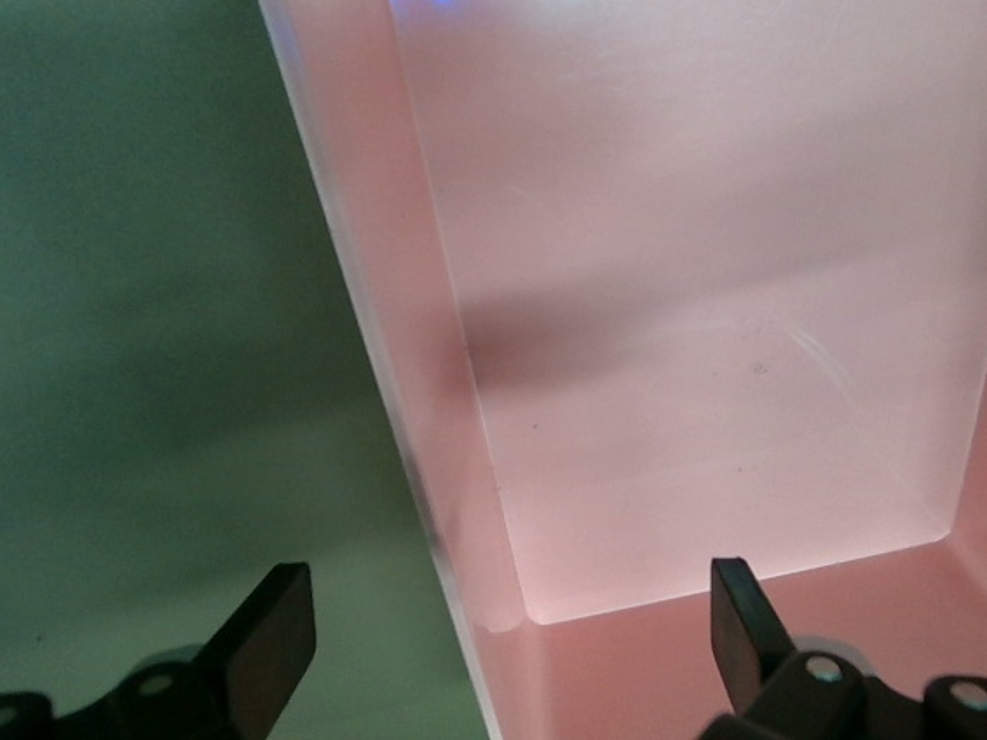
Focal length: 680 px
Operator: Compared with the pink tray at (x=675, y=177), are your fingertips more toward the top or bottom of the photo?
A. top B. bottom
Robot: B
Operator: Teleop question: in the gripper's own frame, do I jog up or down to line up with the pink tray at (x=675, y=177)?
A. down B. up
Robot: B
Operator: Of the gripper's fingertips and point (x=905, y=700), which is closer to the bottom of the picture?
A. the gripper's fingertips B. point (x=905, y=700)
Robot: B
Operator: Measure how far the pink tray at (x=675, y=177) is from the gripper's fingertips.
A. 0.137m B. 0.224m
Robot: A
